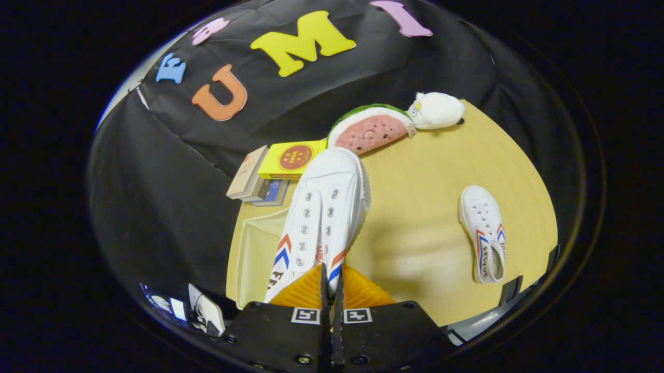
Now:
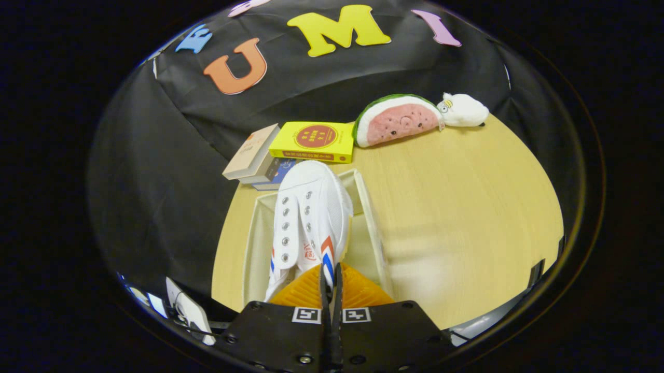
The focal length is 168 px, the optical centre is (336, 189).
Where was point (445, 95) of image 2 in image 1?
[418, 95]
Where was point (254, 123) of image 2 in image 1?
[249, 144]
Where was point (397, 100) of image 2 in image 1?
[360, 114]
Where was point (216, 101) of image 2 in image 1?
[210, 127]
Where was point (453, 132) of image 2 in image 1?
[426, 136]
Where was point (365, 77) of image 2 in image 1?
[338, 90]
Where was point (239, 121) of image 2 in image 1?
[235, 143]
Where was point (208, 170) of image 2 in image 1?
[216, 189]
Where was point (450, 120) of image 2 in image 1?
[420, 125]
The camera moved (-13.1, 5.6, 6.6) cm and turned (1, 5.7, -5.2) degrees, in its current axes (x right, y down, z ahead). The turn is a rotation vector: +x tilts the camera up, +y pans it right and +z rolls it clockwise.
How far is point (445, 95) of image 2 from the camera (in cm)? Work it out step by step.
Match in image 1: (418, 95)
Lens distortion: too large to triangulate
Depth by eye ≈ 42.5 cm
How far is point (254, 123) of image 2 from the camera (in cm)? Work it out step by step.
Match in image 1: (249, 144)
Lens distortion: too large to triangulate
Depth by eye ≈ 69.6 cm
